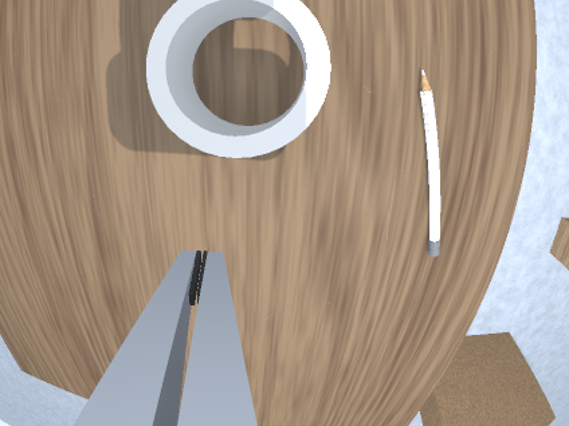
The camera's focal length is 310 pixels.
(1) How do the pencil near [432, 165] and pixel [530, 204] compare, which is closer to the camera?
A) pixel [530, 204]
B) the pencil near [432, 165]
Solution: B
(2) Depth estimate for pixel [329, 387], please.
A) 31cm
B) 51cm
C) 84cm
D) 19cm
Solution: A
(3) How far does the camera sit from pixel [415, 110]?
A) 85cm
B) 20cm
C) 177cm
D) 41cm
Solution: B
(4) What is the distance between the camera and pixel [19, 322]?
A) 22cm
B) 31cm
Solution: B
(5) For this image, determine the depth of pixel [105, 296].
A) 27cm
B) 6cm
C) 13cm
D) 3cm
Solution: A
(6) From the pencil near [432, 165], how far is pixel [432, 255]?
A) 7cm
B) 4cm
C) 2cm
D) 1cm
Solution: A
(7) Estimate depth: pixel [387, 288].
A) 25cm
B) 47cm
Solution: A
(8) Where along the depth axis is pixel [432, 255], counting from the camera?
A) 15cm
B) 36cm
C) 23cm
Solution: C
